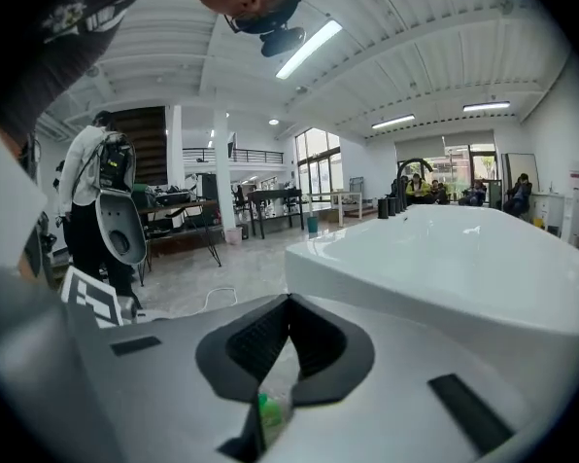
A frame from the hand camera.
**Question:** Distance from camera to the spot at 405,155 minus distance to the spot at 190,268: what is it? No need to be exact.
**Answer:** The gap is 2.5 meters.

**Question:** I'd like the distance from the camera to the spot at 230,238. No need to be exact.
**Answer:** The spot at 230,238 sits about 2.4 meters away.

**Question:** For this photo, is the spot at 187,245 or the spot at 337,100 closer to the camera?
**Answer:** Going with the spot at 187,245.

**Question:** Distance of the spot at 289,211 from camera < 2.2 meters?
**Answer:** no

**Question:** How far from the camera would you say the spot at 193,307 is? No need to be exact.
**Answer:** Looks like 0.9 meters.

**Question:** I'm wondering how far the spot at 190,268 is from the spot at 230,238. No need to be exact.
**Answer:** approx 1.0 meters

